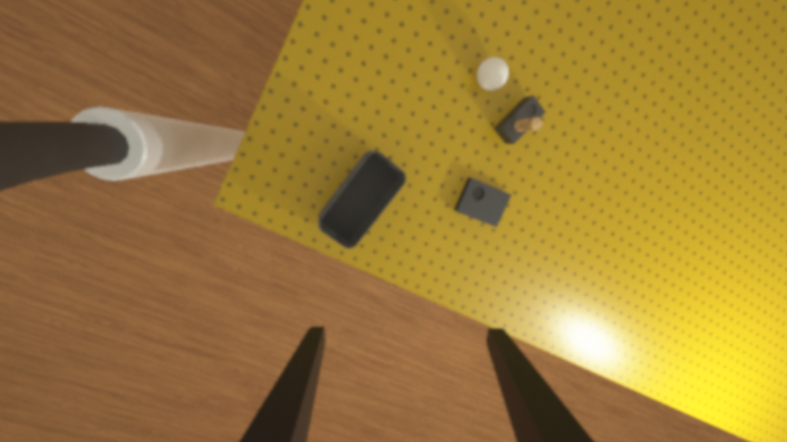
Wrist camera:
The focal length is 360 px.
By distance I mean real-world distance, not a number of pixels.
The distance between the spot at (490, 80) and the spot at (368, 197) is 239 mm.
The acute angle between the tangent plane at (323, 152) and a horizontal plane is 0 deg.
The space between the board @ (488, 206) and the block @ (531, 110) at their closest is 69 mm.
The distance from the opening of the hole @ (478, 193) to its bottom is 8 mm.
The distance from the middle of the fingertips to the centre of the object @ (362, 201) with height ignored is 22 mm.
